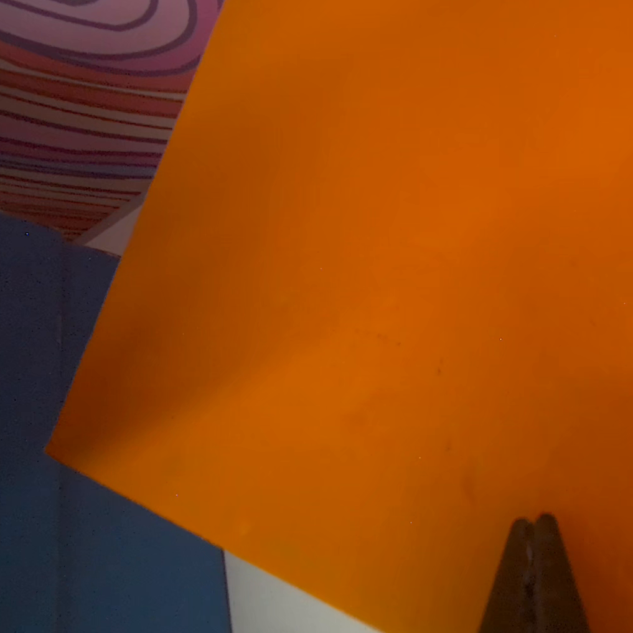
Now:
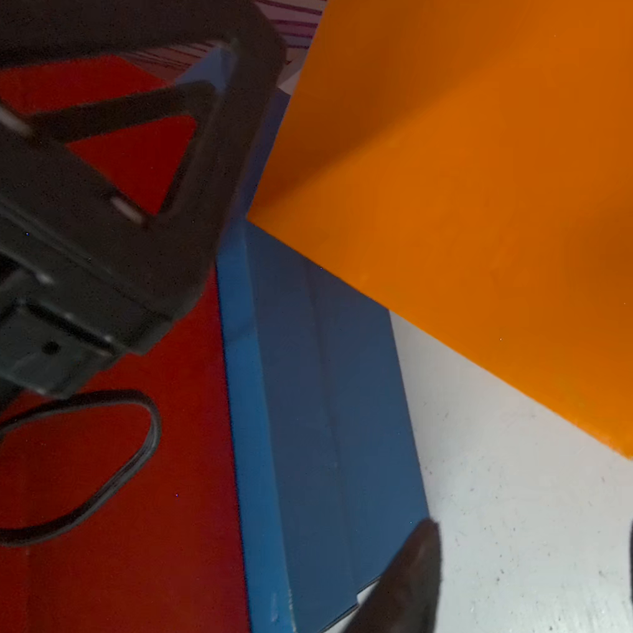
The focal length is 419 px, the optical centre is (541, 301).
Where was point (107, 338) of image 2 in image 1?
moved
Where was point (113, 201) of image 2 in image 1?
moved
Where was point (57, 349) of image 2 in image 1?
moved
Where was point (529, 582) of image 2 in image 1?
out of view
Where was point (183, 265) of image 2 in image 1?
moved
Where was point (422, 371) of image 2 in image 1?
[245, 611]
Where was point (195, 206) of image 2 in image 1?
moved
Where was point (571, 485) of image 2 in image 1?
out of view
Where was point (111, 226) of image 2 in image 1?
moved
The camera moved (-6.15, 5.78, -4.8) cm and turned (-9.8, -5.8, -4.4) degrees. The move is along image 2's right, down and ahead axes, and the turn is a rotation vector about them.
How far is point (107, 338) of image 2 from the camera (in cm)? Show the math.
Same point in image 1: it moved, so can't triangulate
Estimated depth ≈ 10.5 cm
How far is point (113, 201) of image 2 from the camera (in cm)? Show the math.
Same point in image 1: it moved, so can't triangulate
Estimated depth ≈ 10.0 cm
